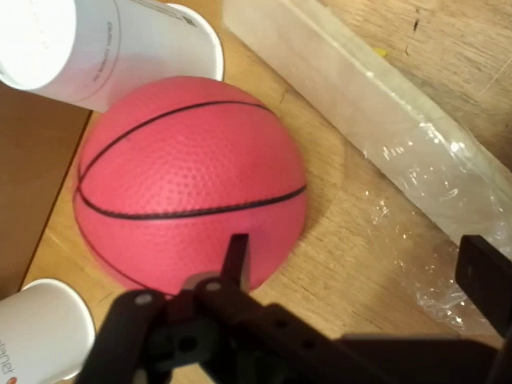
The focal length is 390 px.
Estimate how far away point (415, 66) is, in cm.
22.3
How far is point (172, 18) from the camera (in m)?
0.218
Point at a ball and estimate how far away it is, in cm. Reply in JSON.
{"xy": [190, 179], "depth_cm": 16.4}
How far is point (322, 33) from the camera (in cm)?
19.7
